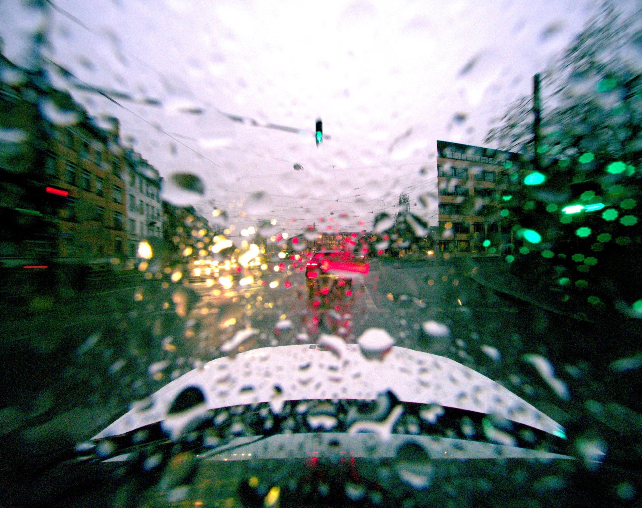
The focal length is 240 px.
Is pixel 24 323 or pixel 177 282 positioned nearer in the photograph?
pixel 24 323

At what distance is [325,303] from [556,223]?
8.88 meters

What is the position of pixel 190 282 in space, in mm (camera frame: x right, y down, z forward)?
(-7627, 1647, 13616)

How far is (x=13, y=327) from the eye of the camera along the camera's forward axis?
4951mm

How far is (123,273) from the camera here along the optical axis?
70.4ft

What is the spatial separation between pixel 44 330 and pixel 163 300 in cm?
294

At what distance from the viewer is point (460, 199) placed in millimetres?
46094

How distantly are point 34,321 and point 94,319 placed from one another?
4.08 ft

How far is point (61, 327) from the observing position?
4985 millimetres

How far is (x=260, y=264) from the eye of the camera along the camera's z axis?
4463 cm

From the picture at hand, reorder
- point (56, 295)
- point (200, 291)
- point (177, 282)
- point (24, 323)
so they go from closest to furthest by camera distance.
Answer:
point (24, 323) < point (56, 295) < point (200, 291) < point (177, 282)

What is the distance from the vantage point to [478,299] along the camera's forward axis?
24.5ft

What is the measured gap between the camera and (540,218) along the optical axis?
35.5ft

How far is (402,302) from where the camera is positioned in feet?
23.0

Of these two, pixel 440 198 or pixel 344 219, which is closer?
pixel 344 219

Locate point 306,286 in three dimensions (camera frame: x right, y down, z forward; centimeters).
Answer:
(-70, 125, 890)

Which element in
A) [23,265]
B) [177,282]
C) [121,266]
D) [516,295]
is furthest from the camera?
[121,266]

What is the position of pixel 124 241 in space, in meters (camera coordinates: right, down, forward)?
(-27.68, -1.46, 33.12)

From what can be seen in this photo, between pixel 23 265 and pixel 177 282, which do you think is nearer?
pixel 177 282

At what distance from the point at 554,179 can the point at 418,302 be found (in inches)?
320

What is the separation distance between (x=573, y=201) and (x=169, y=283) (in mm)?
16829

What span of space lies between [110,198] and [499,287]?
40068 mm

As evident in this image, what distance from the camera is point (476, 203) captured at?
47.4 meters
